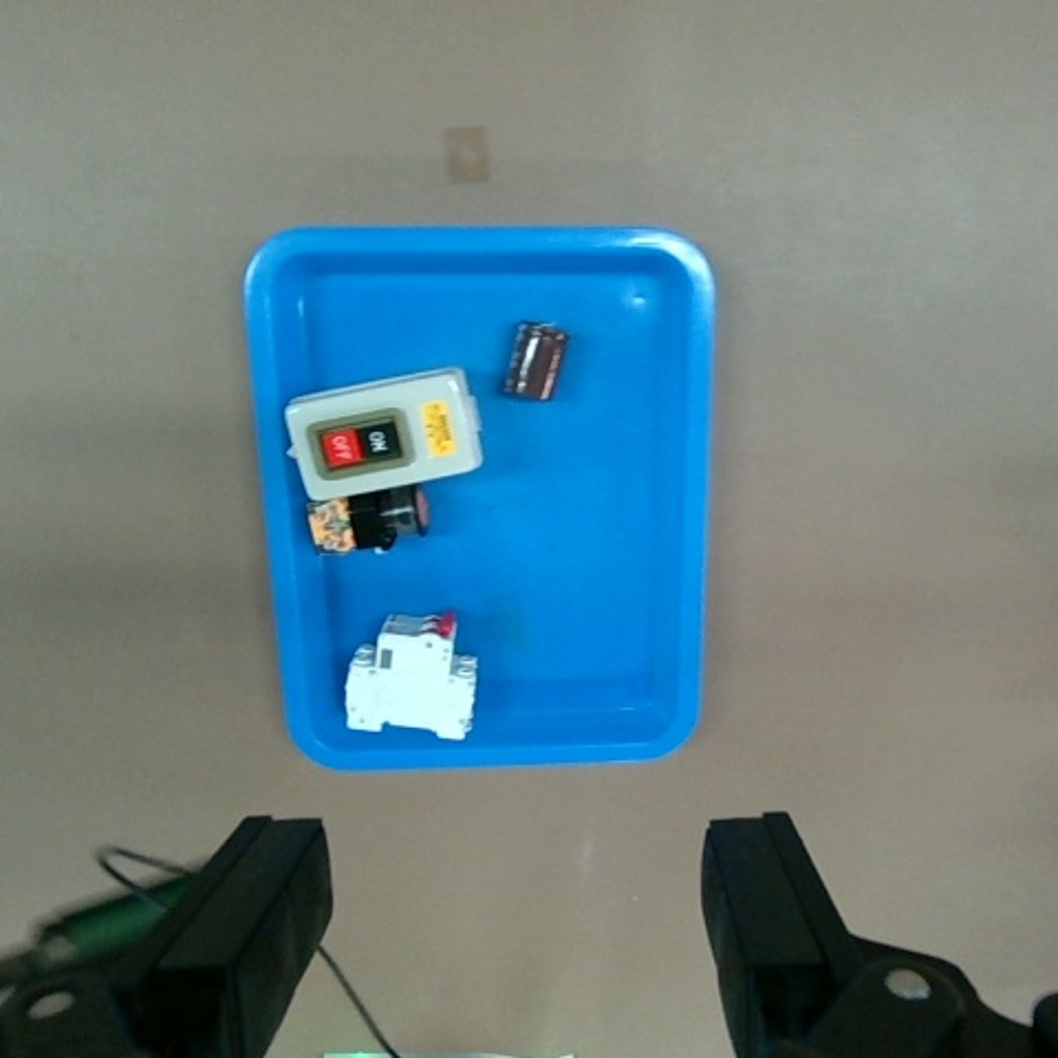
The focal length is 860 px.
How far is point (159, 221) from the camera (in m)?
0.48
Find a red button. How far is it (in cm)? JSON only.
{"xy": [340, 441], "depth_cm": 46.8}
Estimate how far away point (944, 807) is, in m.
0.62
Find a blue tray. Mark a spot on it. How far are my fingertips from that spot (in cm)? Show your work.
Where the fingertips would meet: at (517, 861), depth ≈ 16.4 cm
Blue tray: at (567, 549), depth ≈ 55.1 cm
Ahead = object depth - fingertip depth = 55.1 - 16.4 = 38.7 cm
Right of the fingertips ≈ 0.8 cm
Down from the fingertips ≈ -5.5 cm
Distance = sqrt(ahead^2 + right^2 + down^2) = sqrt(38.7^2 + 0.8^2 + (-5.5)^2) = 39.1 cm
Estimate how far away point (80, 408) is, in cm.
50.7
